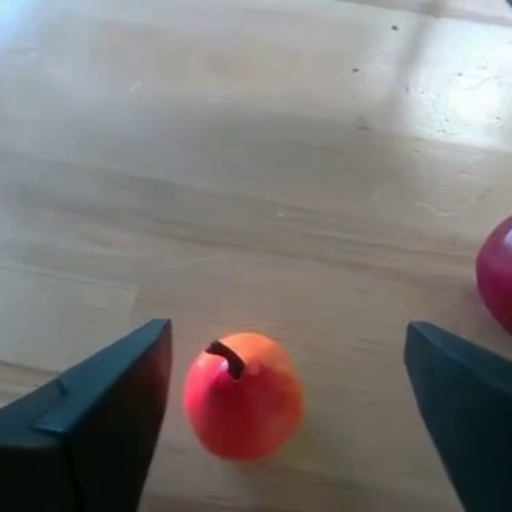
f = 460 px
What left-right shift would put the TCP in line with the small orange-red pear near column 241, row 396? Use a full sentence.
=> Measured left/right from the fingertips, the small orange-red pear near column 241, row 396 sits 0.4 inches to the left.
